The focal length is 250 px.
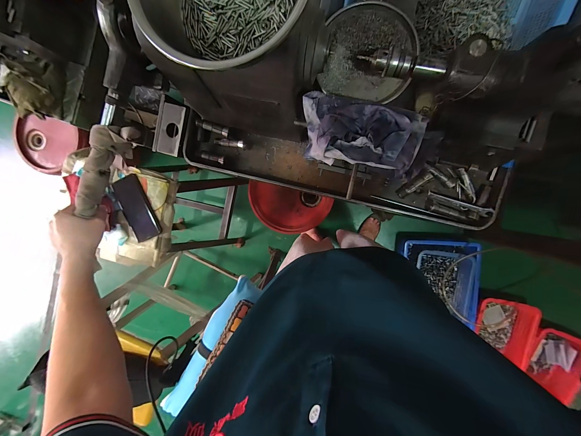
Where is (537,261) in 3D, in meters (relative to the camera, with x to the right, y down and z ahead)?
(1.063, 0.188, 1.071)

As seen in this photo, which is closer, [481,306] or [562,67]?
[562,67]

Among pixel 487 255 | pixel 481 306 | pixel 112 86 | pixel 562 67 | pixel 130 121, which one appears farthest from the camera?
pixel 487 255

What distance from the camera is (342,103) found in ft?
1.11

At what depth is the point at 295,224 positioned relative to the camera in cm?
90.8

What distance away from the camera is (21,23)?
0.50 m

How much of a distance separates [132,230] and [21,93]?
0.38m

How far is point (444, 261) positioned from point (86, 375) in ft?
4.19

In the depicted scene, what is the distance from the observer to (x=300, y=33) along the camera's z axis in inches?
11.49

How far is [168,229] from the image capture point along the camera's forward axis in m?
0.64

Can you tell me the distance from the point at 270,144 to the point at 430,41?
1.213ft

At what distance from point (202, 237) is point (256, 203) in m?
0.57

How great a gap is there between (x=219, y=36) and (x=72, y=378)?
0.42m

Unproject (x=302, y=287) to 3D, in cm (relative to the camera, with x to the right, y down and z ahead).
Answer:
(1.8, 10.5, 37.4)

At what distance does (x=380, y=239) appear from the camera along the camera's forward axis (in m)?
1.21

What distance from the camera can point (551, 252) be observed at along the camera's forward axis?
100.8cm

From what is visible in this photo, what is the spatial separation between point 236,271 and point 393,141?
112.4cm

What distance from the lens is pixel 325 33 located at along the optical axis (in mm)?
305

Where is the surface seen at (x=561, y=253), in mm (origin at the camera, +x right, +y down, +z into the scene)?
(1045, 137, 959)

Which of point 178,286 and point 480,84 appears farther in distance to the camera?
point 178,286

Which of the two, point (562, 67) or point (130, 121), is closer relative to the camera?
point (562, 67)

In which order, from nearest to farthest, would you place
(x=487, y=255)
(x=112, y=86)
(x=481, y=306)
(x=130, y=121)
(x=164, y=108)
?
(x=112, y=86) → (x=164, y=108) → (x=130, y=121) → (x=481, y=306) → (x=487, y=255)

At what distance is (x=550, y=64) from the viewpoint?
278mm
